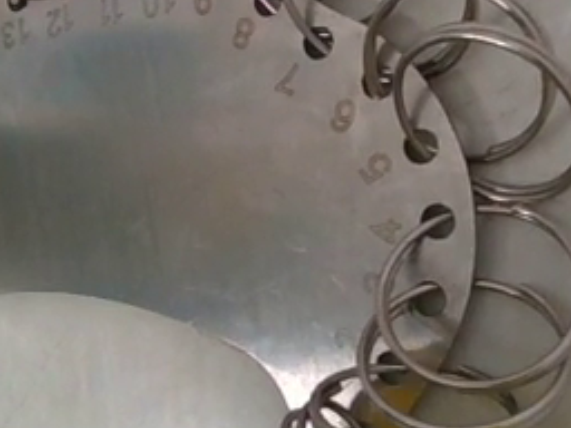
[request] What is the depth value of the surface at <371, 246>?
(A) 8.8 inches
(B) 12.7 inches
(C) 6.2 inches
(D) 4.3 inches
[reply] D
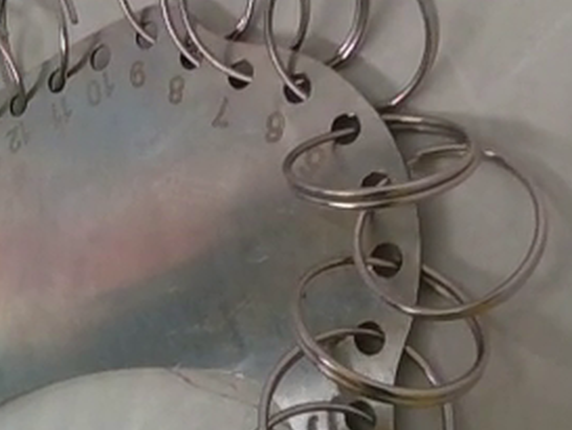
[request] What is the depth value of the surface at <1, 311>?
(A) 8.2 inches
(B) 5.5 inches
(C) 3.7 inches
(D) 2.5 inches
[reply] B
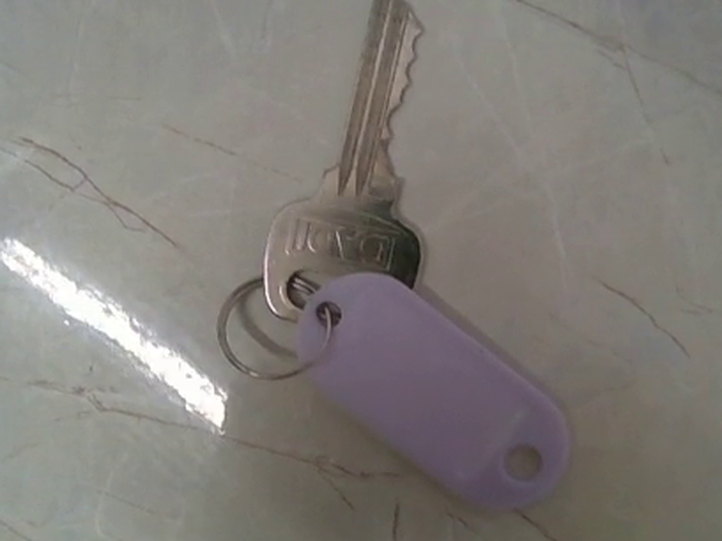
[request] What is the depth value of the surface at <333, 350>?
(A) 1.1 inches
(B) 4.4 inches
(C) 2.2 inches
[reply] B
